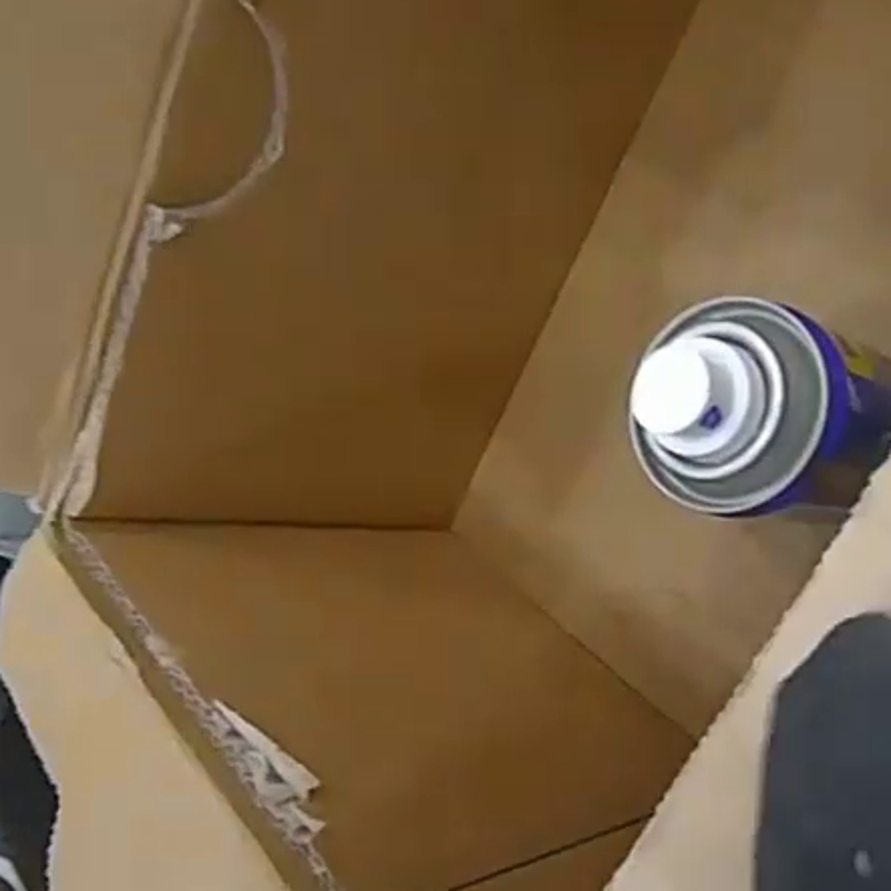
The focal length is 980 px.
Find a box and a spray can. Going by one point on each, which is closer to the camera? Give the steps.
Box: at (254, 75), depth ≈ 23.2 cm
Spray can: at (747, 407), depth ≈ 18.2 cm
Depths: 18.2 < 23.2
Closer: spray can
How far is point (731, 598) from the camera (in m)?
0.302
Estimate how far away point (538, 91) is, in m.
0.285
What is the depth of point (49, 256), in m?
0.235
